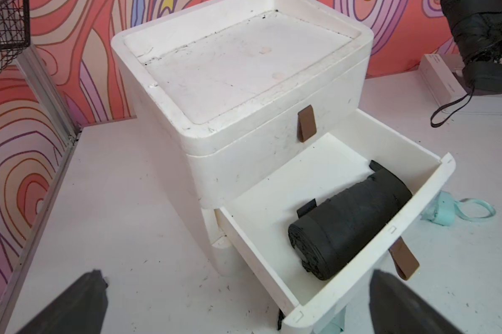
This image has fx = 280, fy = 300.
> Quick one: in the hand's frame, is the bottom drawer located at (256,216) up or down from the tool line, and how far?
17.2 cm down
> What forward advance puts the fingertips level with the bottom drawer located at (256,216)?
~21.6 cm
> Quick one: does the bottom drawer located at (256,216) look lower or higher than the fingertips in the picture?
higher
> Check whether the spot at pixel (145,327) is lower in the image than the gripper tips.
yes
